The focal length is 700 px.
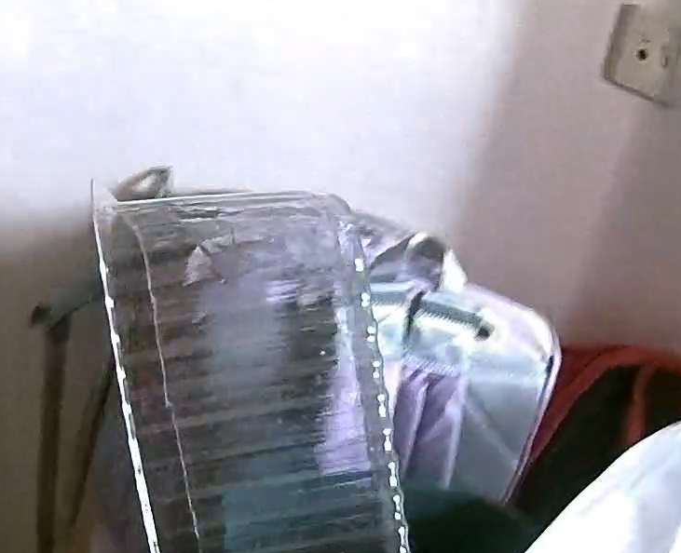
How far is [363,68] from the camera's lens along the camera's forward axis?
607 mm

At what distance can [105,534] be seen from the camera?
0.624m

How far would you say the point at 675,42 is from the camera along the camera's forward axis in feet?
2.020

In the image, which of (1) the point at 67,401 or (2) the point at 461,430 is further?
(1) the point at 67,401

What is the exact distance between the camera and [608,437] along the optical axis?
2.170ft

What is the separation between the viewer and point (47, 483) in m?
0.624

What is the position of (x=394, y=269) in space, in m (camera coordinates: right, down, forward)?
(0.035, -0.005, 0.461)

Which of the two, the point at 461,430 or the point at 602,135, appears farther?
the point at 602,135

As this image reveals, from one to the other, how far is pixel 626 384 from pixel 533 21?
0.364 m

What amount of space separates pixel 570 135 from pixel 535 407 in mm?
273

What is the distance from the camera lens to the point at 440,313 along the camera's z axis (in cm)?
47.2

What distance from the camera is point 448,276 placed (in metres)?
0.470

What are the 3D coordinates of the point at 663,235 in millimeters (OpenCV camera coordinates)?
(338, -55, 681)

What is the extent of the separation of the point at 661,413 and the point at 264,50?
52.9cm

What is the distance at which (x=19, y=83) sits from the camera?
57.3 centimetres

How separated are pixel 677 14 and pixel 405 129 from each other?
12.15 inches

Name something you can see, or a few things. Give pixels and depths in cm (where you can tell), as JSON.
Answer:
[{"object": "bag", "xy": [638, 526]}, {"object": "clear ribbed tray", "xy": [261, 461]}, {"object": "orange-and-black pack", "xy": [619, 396], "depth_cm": 65.9}]
